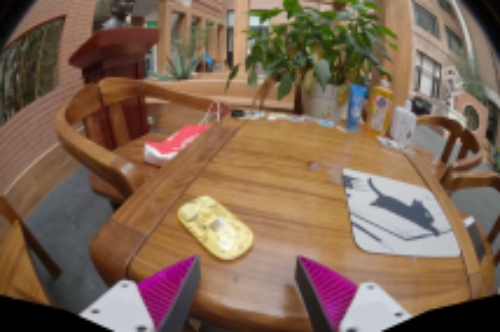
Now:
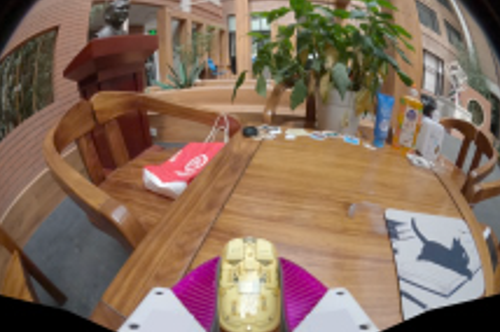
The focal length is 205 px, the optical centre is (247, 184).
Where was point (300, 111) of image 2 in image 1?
[288, 103]
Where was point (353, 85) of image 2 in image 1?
[338, 80]
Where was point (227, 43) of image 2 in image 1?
[225, 38]
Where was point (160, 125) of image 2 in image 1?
[156, 113]
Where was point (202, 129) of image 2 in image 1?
[196, 116]
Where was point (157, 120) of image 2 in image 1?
[155, 109]
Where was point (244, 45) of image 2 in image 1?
[241, 41]
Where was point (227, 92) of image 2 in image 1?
[221, 84]
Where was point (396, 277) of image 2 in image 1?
[347, 212]
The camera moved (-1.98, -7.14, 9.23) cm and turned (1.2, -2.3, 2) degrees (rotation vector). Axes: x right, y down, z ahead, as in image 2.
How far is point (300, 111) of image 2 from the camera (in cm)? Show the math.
Same point in image 1: (288, 103)
Lens distortion: too large to triangulate
Estimated depth: about 142.7 cm
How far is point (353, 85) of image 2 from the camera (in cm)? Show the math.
Same point in image 1: (338, 80)
Lens distortion: too large to triangulate
Estimated depth: about 81.1 cm
